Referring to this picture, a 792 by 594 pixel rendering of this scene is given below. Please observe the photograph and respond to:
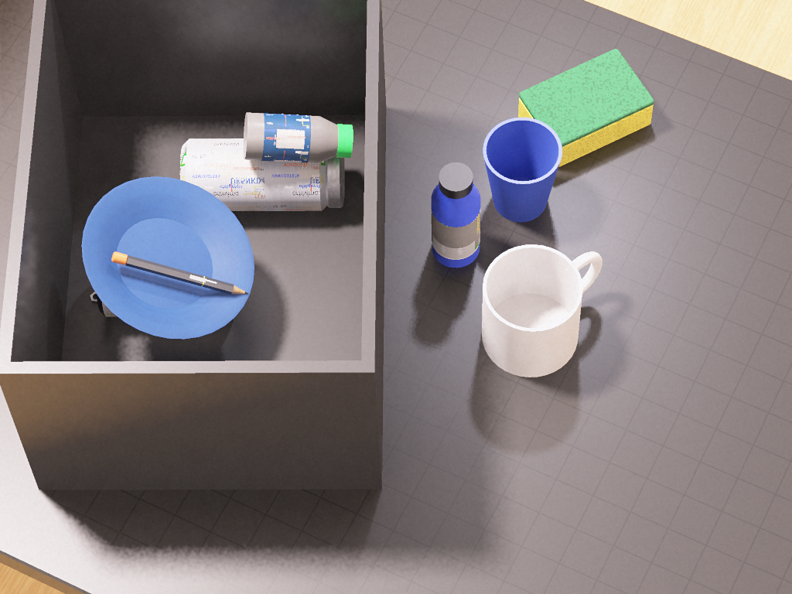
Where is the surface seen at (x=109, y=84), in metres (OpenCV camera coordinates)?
(-0.268, -0.198, 2.183)

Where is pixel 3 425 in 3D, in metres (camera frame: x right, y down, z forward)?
(-0.348, 0.114, 2.074)

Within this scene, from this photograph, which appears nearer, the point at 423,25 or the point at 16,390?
the point at 16,390

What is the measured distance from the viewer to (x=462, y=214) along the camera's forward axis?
2067 mm

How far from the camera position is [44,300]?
6.606 feet

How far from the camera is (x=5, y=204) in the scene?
2.187 meters

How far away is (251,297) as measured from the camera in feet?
6.985

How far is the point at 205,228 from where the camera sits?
2.073m

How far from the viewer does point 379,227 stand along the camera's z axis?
1989mm

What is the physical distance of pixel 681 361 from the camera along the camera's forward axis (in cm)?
209.1

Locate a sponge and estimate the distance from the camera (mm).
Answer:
[590, 104], 2180 mm

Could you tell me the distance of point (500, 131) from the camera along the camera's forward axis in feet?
6.970

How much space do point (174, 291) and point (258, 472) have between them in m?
0.177

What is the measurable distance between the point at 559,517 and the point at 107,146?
566mm

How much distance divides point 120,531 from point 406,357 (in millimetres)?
299

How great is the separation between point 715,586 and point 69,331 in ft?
2.032

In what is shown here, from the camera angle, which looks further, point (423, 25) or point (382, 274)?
point (423, 25)

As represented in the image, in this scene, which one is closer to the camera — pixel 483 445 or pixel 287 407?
pixel 287 407
